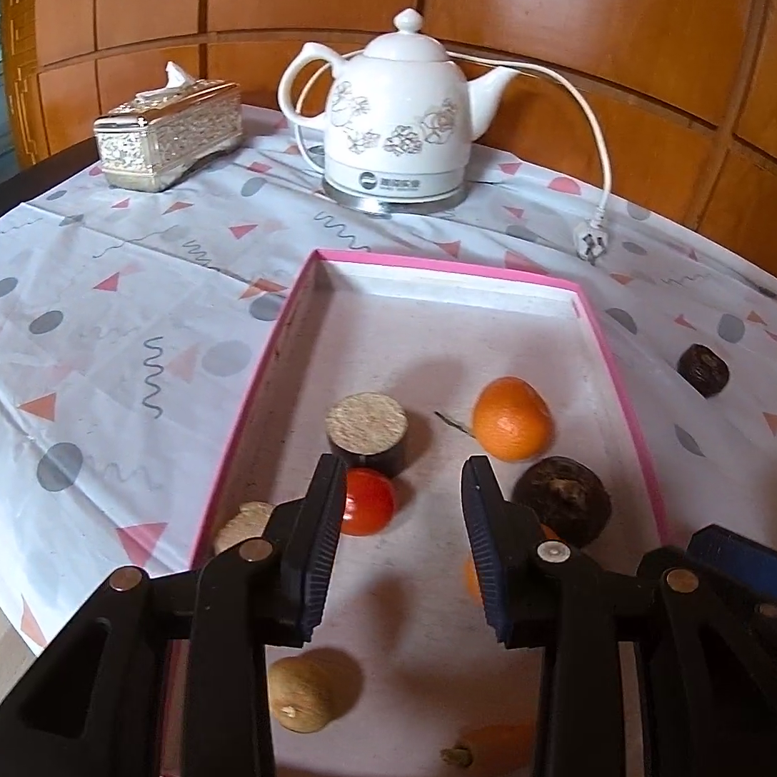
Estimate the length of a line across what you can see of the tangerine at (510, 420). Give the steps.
Real size ≈ 4.2 cm
Edges: (482, 389), (541, 454)
Apparent size = √((541 − 482)² + (454 − 389)²) = 88 px
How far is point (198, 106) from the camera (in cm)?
41.7
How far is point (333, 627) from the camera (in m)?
0.144
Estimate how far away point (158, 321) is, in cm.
26.6
